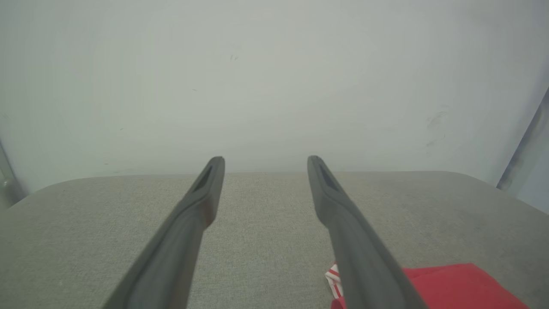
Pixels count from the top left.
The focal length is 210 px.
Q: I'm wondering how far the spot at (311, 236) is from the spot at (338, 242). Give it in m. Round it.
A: around 0.26 meters
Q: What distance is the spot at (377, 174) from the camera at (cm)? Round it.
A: around 54 centimeters
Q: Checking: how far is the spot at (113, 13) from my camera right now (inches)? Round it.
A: around 19 inches
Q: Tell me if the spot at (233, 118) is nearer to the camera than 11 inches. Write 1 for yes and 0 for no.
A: 0
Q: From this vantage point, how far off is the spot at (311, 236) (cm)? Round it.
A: around 31 centimeters
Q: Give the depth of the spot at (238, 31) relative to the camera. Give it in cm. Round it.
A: around 55 centimeters
